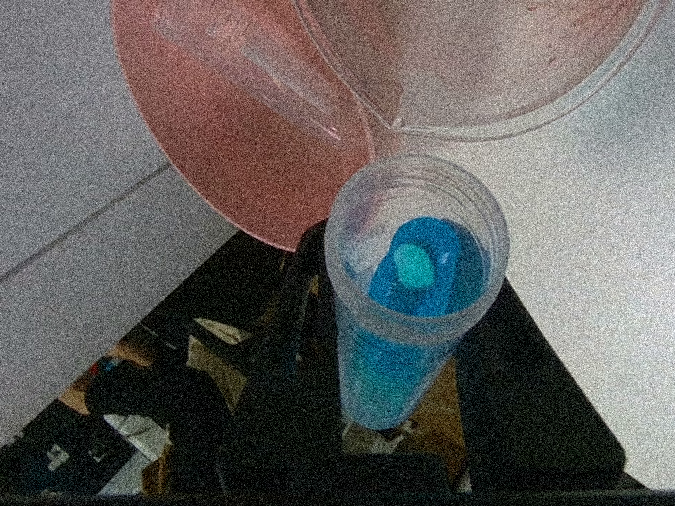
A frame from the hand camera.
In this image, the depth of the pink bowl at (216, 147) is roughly 27 cm.
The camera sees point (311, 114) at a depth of 23 cm.
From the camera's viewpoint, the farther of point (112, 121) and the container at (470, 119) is point (112, 121).
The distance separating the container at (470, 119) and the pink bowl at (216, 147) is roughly 19 cm.
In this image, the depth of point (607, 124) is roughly 19 cm.
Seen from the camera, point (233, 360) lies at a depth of 99 cm.
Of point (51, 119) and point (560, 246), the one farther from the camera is point (51, 119).
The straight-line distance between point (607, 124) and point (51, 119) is 31 cm.
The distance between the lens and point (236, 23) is 21 cm.
